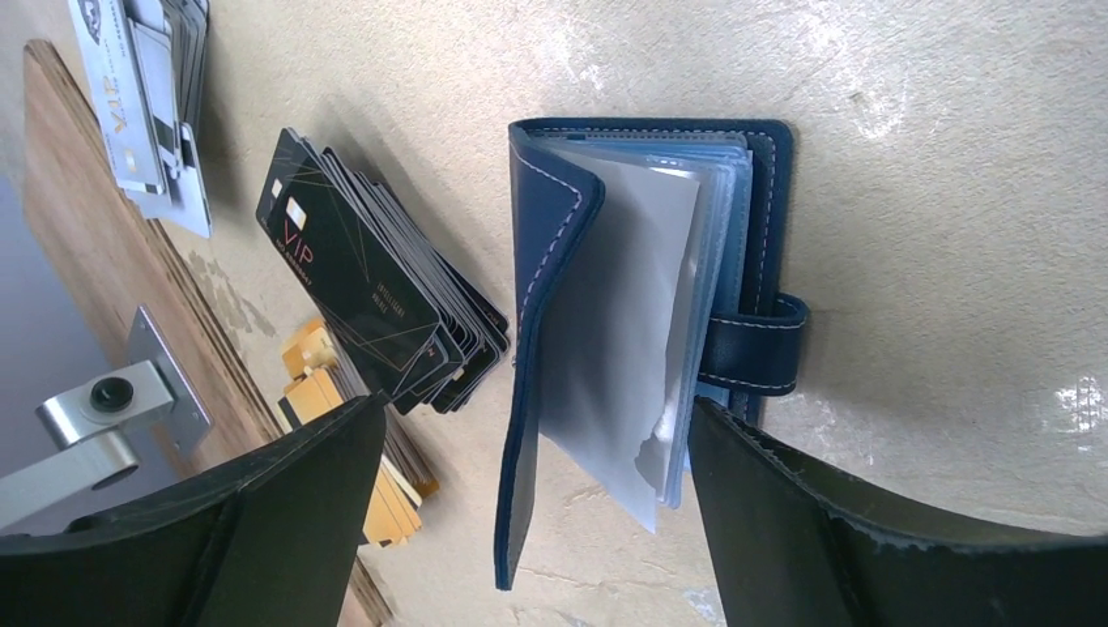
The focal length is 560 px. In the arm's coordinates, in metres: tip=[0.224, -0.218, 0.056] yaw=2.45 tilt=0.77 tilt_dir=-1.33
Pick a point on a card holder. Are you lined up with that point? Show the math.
Card holder: pixel (740, 342)
Spot straight below the gripper: (560, 391)
Error right in the image: about 0.043 m
Error up in the image: about 0.023 m
Image right, in the arm's axes = (cos(yaw), sin(yaw)) = (cos(2.45), sin(2.45)) = (-0.770, 0.638)
Image up, in the arm's axes = (-sin(yaw), cos(yaw)) = (-0.638, -0.770)
Move = error right * image right + error up * image up = 0.043 * (-0.770, 0.638) + 0.023 * (-0.638, -0.770) = (-0.048, 0.010) m
New position = tip + move = (0.224, -0.218) + (-0.048, 0.010) = (0.176, -0.208) m
Distance to move = sqrt((-0.048)^2 + 0.010^2) = 0.049 m
Lined up (within 0.02 m)? 0.049 >= 0.02, so no
